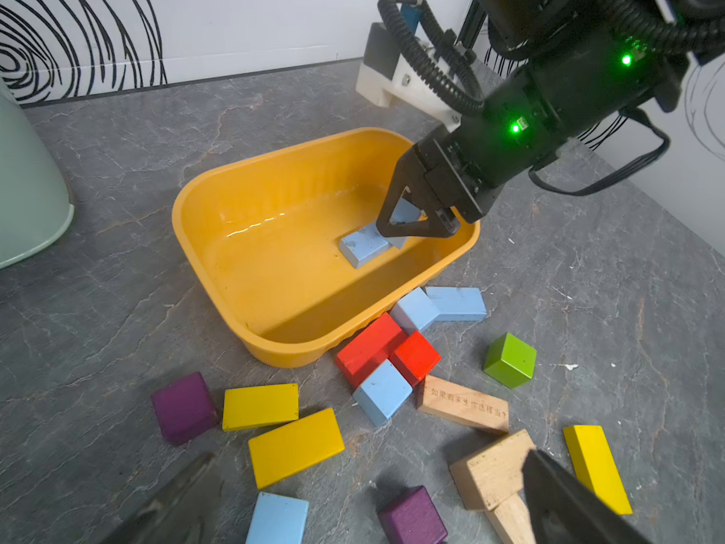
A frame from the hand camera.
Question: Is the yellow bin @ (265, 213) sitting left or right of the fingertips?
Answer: With the gripper as reference, the yellow bin @ (265, 213) sits to the left.

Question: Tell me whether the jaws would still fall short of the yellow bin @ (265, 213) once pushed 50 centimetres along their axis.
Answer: No.

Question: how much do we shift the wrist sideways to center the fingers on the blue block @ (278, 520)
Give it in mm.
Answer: Measured left/right from the fingertips, the blue block @ (278, 520) sits 52 millimetres left.

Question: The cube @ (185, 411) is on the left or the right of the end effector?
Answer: Relative to my fingers, the cube @ (185, 411) is on my left.

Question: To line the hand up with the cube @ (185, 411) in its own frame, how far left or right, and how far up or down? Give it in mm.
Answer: In the tool frame, pointing the fingers straight at the cube @ (185, 411) calls for a shift of 115 millimetres left and 73 millimetres down.

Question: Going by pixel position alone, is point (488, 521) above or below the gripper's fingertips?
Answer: Point (488, 521) appears below the gripper's fingertips in the frame.

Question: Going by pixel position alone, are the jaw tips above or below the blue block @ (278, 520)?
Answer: The jaw tips appear above the blue block @ (278, 520) in the picture.

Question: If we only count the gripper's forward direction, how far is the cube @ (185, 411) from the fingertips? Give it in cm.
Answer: The remaining forward travel before the fingers are even with the cube @ (185, 411) is 8.1 centimetres.

